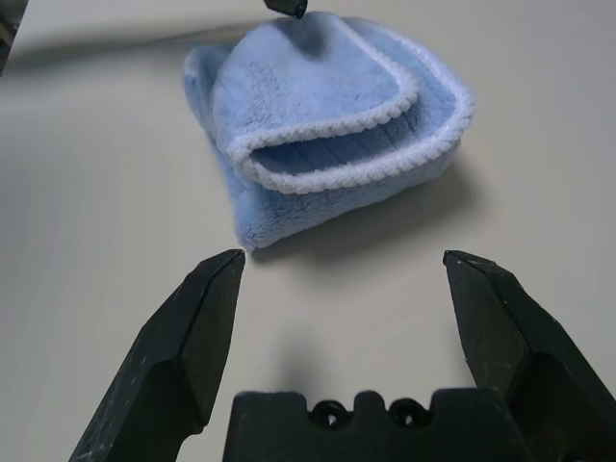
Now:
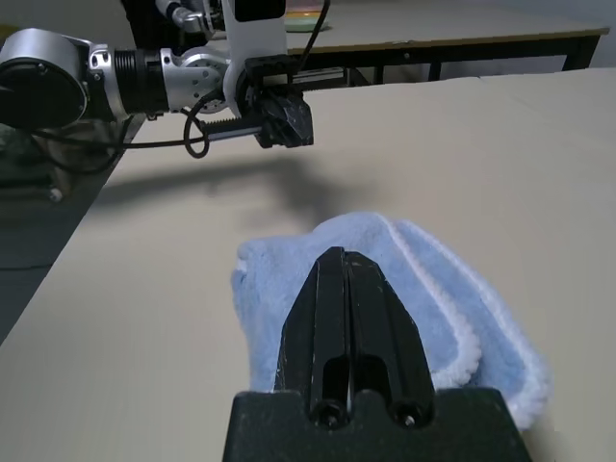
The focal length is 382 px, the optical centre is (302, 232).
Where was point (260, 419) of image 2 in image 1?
on the gripper
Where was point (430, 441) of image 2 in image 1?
on the gripper
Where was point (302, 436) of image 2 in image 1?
on the gripper
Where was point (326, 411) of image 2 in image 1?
on the gripper
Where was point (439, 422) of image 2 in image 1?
on the gripper
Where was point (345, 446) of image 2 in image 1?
on the gripper
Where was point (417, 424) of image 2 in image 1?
on the gripper
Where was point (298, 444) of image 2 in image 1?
on the gripper
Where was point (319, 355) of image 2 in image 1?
on the gripper
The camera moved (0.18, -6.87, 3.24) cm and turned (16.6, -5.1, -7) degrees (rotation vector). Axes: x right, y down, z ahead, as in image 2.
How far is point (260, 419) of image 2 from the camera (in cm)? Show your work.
In image 1: it moves with the camera, so can't triangulate
Depth by eye: about 6.3 cm
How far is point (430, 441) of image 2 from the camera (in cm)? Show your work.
In image 1: it moves with the camera, so can't triangulate
Depth by eye: about 6.0 cm
